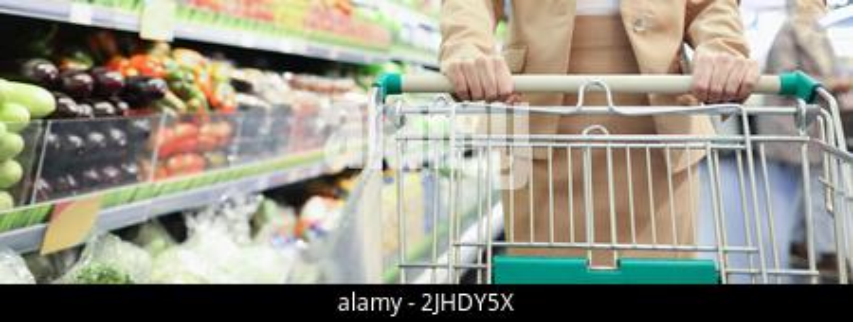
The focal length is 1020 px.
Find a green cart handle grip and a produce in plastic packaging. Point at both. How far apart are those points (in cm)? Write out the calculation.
Green cart handle grip: pixel (613, 84), depth: about 126.1 cm
Produce in plastic packaging: pixel (110, 264), depth: about 169.9 cm
Offset in the image plane: about 80.5 cm
Depth offset = 169.9 - 126.1 = 43.8 cm
Total distance = sqrt(offset in the image plane^2 + depth offset^2) = sqrt(80.5^2 + 43.8^2) = 91.6 cm
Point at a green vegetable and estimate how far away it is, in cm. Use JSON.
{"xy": [101, 275], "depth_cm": 165.9}
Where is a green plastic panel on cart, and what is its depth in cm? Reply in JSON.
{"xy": [601, 275], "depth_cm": 119.5}
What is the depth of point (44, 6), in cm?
144.8
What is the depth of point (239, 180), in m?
1.94
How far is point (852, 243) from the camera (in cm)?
118.8
